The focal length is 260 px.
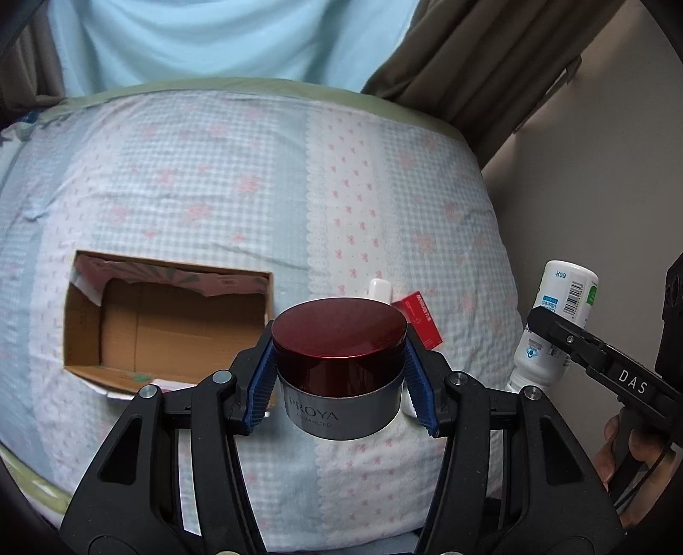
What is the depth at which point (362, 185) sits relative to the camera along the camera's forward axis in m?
0.52

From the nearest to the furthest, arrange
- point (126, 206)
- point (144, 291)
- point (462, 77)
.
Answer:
1. point (144, 291)
2. point (126, 206)
3. point (462, 77)

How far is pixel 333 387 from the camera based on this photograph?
80 millimetres

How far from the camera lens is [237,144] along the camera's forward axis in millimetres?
463

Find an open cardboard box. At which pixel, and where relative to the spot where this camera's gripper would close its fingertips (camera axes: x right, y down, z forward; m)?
[171,325], offset (-0.261, 0.063, 0.203)

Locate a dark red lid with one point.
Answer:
(340,363)

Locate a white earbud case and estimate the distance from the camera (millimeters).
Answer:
[380, 290], 439 millimeters

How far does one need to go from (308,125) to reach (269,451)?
633mm

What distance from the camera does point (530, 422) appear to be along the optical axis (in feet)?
0.16

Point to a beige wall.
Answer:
[598, 192]

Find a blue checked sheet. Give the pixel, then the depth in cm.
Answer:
[214,192], 42.1 cm

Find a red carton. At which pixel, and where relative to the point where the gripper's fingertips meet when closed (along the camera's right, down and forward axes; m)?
(421, 316), offset (0.133, 0.057, 0.290)

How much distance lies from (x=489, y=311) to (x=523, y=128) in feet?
2.06

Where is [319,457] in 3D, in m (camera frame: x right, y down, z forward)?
(-0.036, 0.310, 0.329)

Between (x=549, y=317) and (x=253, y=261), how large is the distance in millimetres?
395

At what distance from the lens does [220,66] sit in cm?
64.1

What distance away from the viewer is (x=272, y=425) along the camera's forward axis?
0.33 m

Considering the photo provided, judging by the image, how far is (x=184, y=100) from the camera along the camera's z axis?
0.46 m

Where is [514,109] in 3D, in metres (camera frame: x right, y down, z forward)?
(0.541, -0.476, 0.589)

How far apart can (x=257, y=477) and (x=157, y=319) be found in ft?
0.96

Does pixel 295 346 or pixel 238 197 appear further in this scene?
pixel 238 197

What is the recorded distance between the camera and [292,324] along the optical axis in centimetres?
10.1
